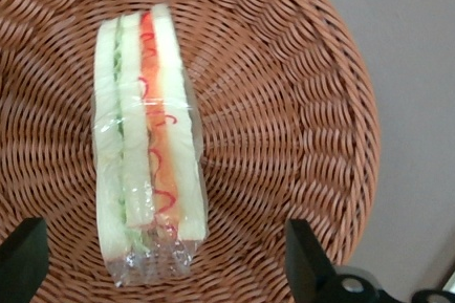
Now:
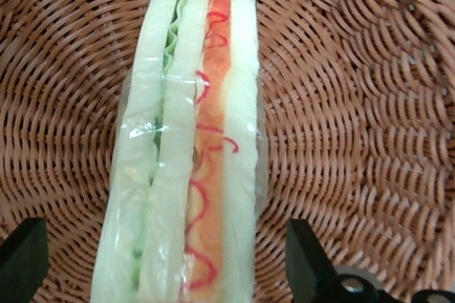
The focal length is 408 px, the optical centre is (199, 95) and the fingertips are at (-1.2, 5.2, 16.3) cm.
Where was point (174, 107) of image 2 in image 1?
[127, 104]
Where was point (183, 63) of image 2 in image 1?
[128, 74]
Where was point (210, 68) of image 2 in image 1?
[146, 72]
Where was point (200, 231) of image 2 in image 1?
[160, 178]
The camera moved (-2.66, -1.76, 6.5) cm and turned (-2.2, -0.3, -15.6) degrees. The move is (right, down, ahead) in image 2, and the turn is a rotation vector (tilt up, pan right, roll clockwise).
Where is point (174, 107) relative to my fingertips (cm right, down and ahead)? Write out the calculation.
Match in image 1: (127, 104)
Lens distortion: small
With the camera's turn undone = (127, 104) rotated by (2.2, 0.3, 15.6) degrees = (131, 69)
Shift in x = 131 − 174 = -43 px
Pixels from centre = 131 − 199 = -68 px
Depth = (focal length × move right − pixels from centre × move ahead) ÷ shift = (408 × (-2.66) − (-68) × 6.5) ÷ (-43) = (-1085.28 − (-442)) ÷ (-43) = -643.28 ÷ (-43) = 15.0 cm
Right of the camera = (x − centre x) × depth ÷ focal length = (174 − 199) × 15.0 ÷ 408 = -0.9 cm
Down from the camera = (y − centre y) × depth ÷ focal length = (107 − 95) × 15.0 ÷ 408 = 0.4 cm
From the fingertips = (right, down, depth) − fingertips = (-0.9, 0.4, 15.0) − (-1.2, 5.2, 16.3) = (0.3, -4.8, -1.3) cm
Between the fingers? no
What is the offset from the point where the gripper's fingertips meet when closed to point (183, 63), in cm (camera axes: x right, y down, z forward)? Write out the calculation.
Match in image 1: (128, 74)
Lens distortion: small
With the camera's turn undone = (128, 74) rotated by (2.2, 0.3, 15.6) degrees = (140, 40)
Shift in x = 140 − 183 = -43 px
Pixels from centre = 140 − 199 = -59 px
Depth = (focal length × move right − pixels from centre × move ahead) ÷ shift = (408 × (-2.66) − (-59) × 6.5) ÷ (-43) = (-1085.28 − (-383.5)) ÷ (-43) = -701.78 ÷ (-43) = 16.3 cm
Right of the camera = (x − centre x) × depth ÷ focal length = (183 − 199) × 16.3 ÷ 408 = -0.6 cm
Down from the camera = (y − centre y) × depth ÷ focal length = (63 − 95) × 16.3 ÷ 408 = -1.3 cm
From the fingertips = (right, down, depth) − fingertips = (-0.6, -1.3, 16.3) − (-1.2, 5.2, 16.3) = (0.6, -6.5, 0.0) cm
Between the fingers? no
